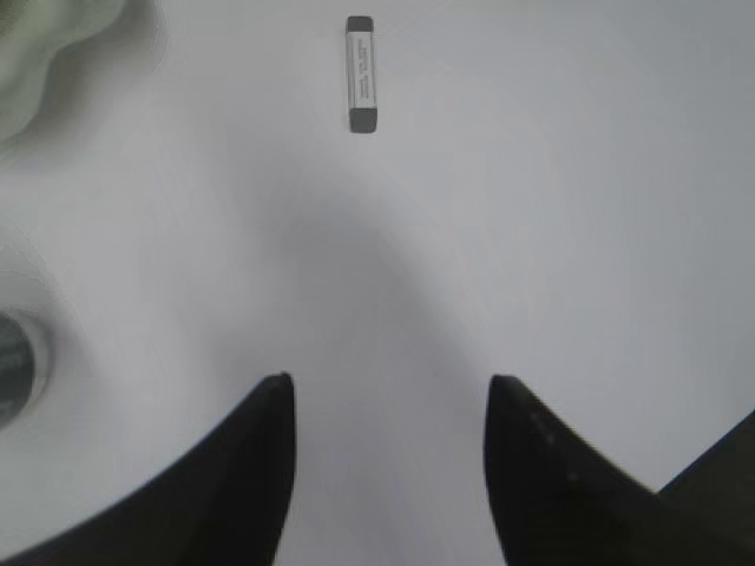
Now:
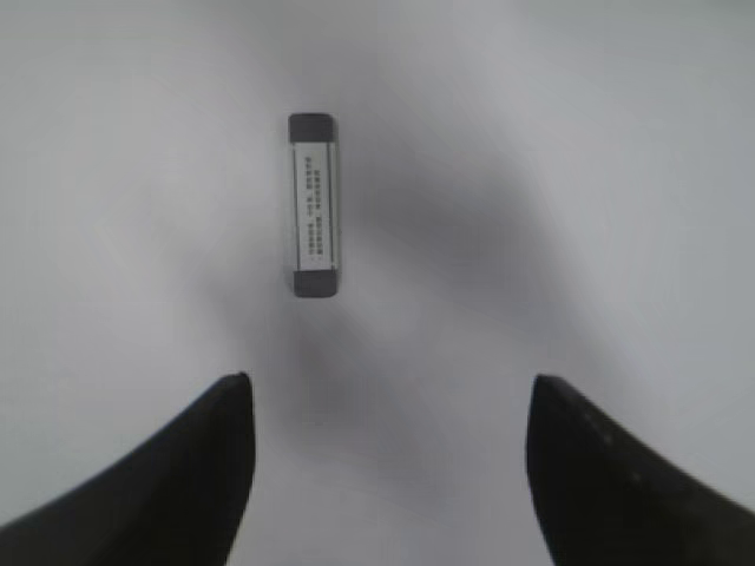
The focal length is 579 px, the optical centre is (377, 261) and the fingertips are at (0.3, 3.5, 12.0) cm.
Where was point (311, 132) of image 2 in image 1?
[361, 25]
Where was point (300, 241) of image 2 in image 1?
[355, 89]
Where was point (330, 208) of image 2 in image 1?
[373, 70]
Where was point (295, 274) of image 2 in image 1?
[352, 111]
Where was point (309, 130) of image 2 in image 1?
[360, 24]
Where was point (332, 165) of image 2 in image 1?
[373, 45]
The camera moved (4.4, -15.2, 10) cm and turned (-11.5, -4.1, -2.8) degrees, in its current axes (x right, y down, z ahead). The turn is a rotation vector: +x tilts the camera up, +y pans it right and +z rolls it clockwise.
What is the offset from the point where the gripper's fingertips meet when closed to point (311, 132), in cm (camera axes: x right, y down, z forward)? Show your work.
Same point in image 1: (361, 25)
Lens distortion: small
With the camera's turn undone = (361, 25) rotated by (11.5, 4.1, 2.8) degrees = (419, -125)
Disparity in y = -125 - 132 = -257 px
Pixels from centre = -125 - 261 = -386 px
Depth = (focal length * move down - pixels from centre * move ahead) / disparity = (579 * (-15.2) - (-386) * 10) / (-257) = (-8800.8 - (-3860)) / (-257) = -4940.8 / (-257) = 19.2 cm
Right of the camera = (x - centre x) * depth / focal length = (311 - 377) * 19.2 / 579 = -2.2 cm
Down from the camera = (y - centre y) * depth / focal length = (132 - 261) * 19.2 / 579 = -4.3 cm
Offset = (right, down, depth) - fingertips = (-2.2, -4.3, 19.2) - (0.3, 3.5, 12.0) = (-2.5, -7.8, 7.2) cm
Is that point where the fingertips would close? no
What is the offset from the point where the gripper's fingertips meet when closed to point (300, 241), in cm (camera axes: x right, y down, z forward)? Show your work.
Same point in image 1: (355, 89)
Lens distortion: small
With the camera's turn undone = (355, 89) rotated by (11.5, 4.1, 2.8) degrees = (409, -47)
Disparity in y = -47 - 241 = -288 px
Pixels from centre = -47 - 261 = -308 px
Depth = (focal length * move down - pixels from centre * move ahead) / disparity = (579 * (-15.2) - (-308) * 10) / (-288) = (-8800.8 - (-3080)) / (-288) = -5720.8 / (-288) = 19.9 cm
Right of the camera = (x - centre x) * depth / focal length = (300 - 377) * 19.9 / 579 = -2.6 cm
Down from the camera = (y - centre y) * depth / focal length = (241 - 261) * 19.9 / 579 = -0.7 cm
Offset = (right, down, depth) - fingertips = (-2.6, -0.7, 19.9) - (0.3, 3.5, 12.0) = (-2.9, -4.2, 7.9) cm
Is that point where the fingertips would close? no
